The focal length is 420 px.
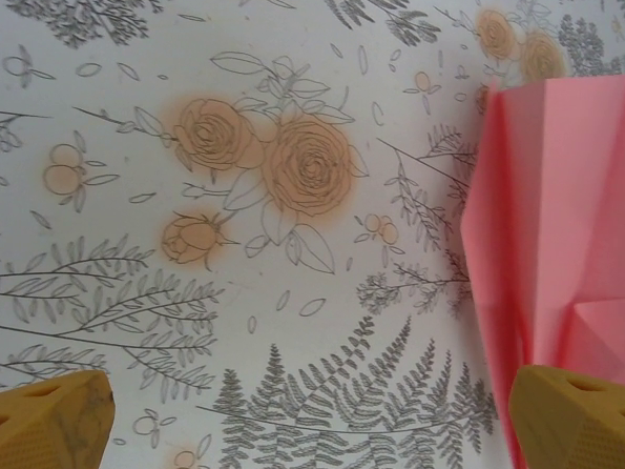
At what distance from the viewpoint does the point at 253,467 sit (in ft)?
0.51

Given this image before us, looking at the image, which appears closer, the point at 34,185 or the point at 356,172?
the point at 34,185

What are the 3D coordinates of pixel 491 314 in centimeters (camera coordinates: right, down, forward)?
(8.7, 3.9, 20.2)

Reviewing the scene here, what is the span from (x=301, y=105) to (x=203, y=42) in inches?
1.76

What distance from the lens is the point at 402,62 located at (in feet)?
0.65

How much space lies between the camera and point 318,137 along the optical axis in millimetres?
174

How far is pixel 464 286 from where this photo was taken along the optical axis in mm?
211

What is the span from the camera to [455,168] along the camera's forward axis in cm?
21.0

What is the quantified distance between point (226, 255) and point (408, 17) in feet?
0.47

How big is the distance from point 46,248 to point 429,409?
0.17 meters

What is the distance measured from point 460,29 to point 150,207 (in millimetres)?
181

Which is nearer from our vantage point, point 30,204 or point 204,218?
point 30,204

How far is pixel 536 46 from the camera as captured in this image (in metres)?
0.24

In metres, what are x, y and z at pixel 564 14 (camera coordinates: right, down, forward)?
(0.157, -0.137, 0.260)

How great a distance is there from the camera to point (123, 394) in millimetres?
135

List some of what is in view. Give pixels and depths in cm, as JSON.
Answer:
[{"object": "pink paper", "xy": [569, 213], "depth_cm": 18.5}]

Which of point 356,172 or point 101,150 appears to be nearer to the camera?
point 101,150

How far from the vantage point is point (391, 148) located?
0.19m
